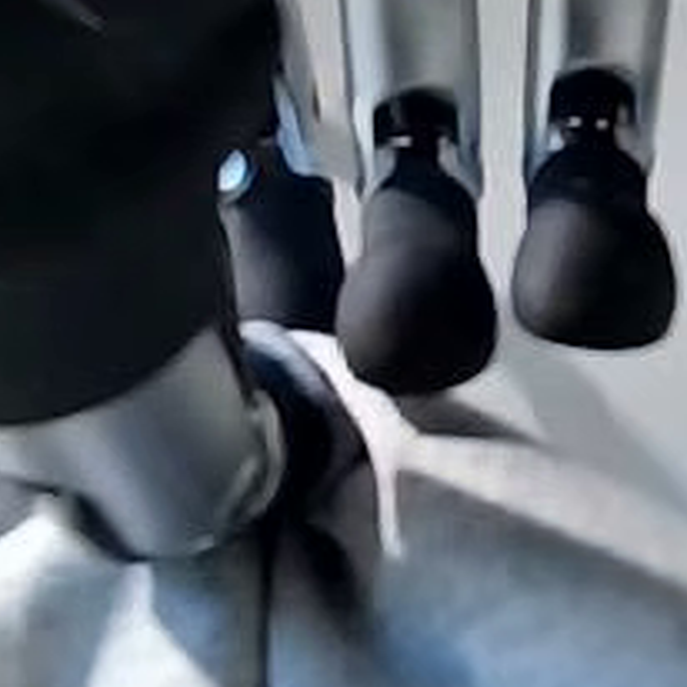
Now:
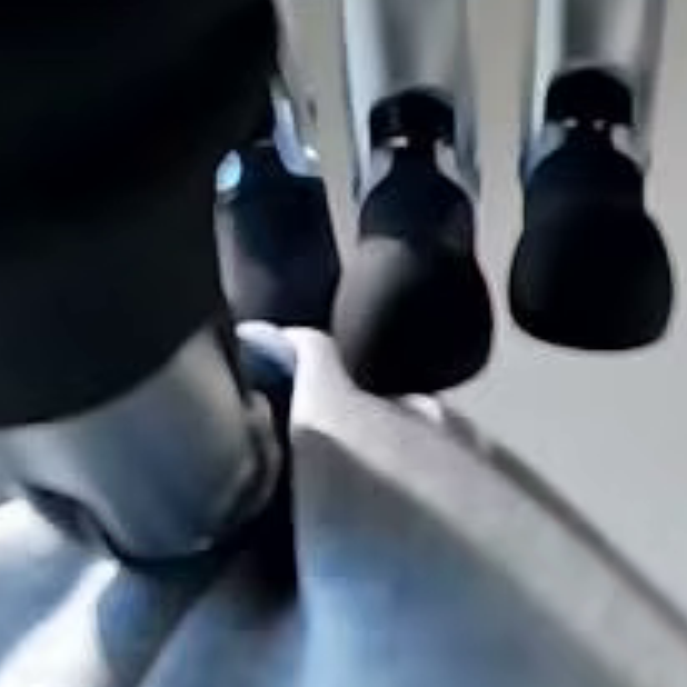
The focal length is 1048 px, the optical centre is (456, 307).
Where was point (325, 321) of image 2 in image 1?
on the gripper
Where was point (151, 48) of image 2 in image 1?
on the gripper
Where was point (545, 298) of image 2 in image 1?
on the gripper
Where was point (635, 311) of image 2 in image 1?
on the gripper
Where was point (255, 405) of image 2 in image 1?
on the gripper
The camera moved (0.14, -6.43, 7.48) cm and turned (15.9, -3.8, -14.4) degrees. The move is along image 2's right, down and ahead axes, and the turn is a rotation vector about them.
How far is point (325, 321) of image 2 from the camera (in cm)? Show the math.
Same point in image 1: it moves with the camera, so can't triangulate
Depth ≈ 14.1 cm
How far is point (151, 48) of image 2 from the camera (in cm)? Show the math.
Same point in image 1: it moves with the camera, so can't triangulate
Depth ≈ 6.0 cm
